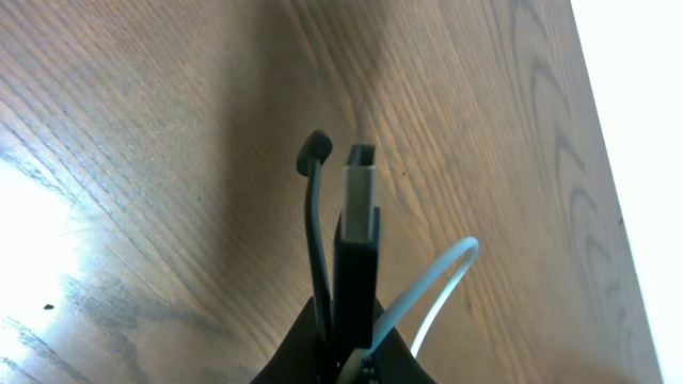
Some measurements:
Question: Do you think the spot at (169,72) or the spot at (570,84) is closer to the camera?
Answer: the spot at (169,72)

Question: What depth would a depth sensor at the camera report for the spot at (460,125)?
Answer: about 35.7 cm

Question: What's the z-distance of the spot at (251,66) from the camera?
Answer: about 24.4 cm

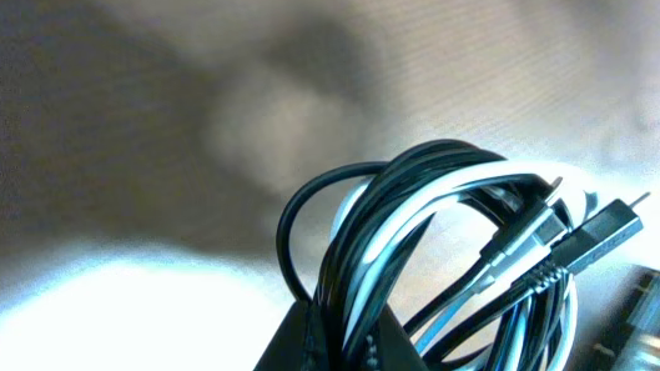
Question: Do you think the spot at (474,13) or the spot at (24,9) is closer to the camera?
Answer: the spot at (24,9)

Question: What depth would a depth sensor at the camera report for the spot at (613,362)?
Answer: about 36.6 cm

Question: What's the z-distance of the spot at (29,280) from the camera?
Answer: about 10.2 cm

